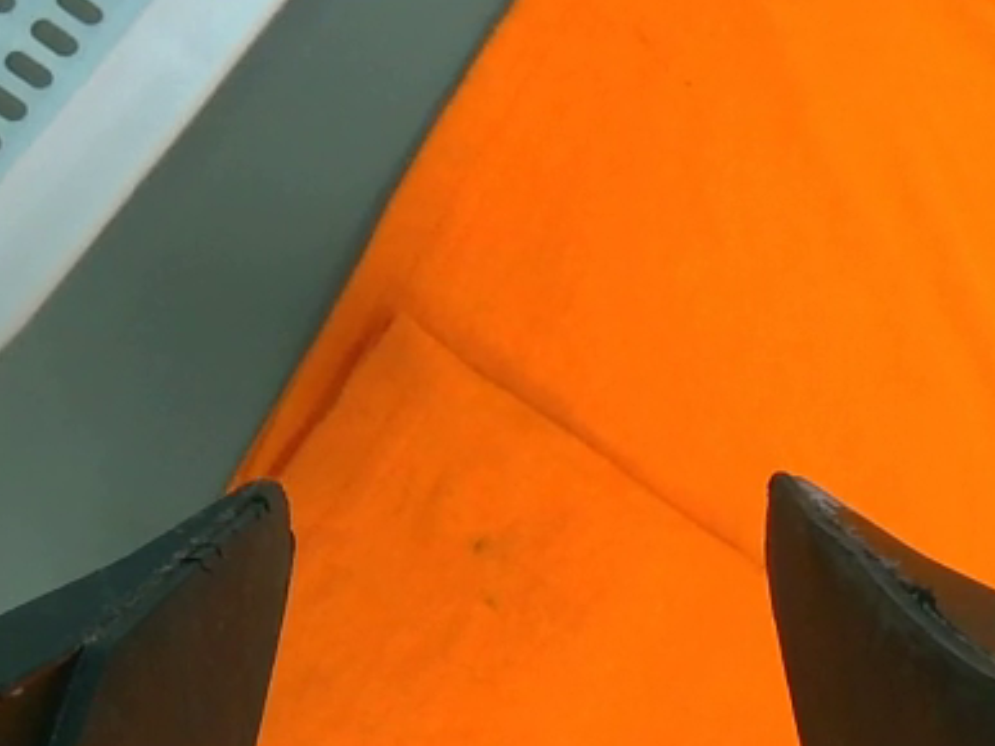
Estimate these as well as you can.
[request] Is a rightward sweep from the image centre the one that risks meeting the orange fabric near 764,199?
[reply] yes
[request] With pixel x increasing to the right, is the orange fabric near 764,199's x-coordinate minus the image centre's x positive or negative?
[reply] positive
